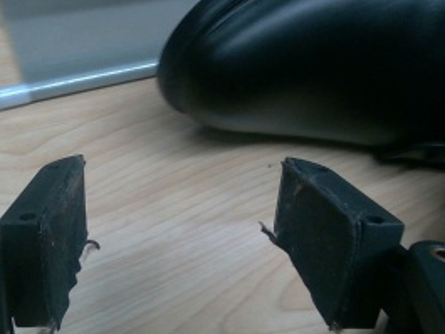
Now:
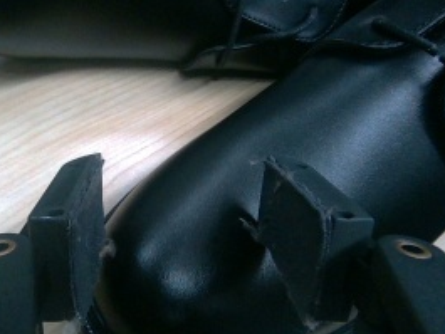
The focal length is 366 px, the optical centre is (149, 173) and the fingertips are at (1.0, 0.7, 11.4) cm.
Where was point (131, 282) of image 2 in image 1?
out of view
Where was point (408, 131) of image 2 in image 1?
out of view
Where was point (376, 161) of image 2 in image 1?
out of view
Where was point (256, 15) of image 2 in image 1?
out of view
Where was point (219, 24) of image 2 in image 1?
[440, 122]
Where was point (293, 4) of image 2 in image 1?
out of view
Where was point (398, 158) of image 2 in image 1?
out of view
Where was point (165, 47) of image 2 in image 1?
[366, 134]
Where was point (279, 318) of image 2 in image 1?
out of view
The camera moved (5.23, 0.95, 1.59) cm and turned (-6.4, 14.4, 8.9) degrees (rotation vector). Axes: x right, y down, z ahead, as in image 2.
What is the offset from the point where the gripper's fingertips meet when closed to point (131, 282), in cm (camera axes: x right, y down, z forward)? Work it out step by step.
Match in image 1: out of view, so can't triangulate
Depth by eye ≈ 9.4 cm
Right of the camera = (x - centre x) × depth / focal length = (131 - 149) × 9.4 / 366 = -0.5 cm
Down from the camera = (y - centre y) × depth / focal length = (282 - 173) × 9.4 / 366 = 2.8 cm
From the fingertips = (right, down, depth) - fingertips = (-0.5, 2.8, 9.4) - (1.0, 0.7, 11.4) = (-1.5, 2.1, -2.0) cm
Between the fingers? maybe
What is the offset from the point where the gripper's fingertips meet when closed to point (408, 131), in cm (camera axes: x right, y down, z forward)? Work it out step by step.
Match in image 1: out of view, so can't triangulate
Depth by eye ≈ 11.3 cm
Right of the camera = (x - centre x) × depth / focal length = (408 - 149) × 11.3 / 366 = 8.0 cm
Down from the camera = (y - centre y) × depth / focal length = (131 - 173) × 11.3 / 366 = -1.3 cm
From the fingertips = (right, down, depth) - fingertips = (8.0, -1.3, 11.3) - (1.0, 0.7, 11.4) = (7.0, -2.0, -0.1) cm
Between the fingers? no
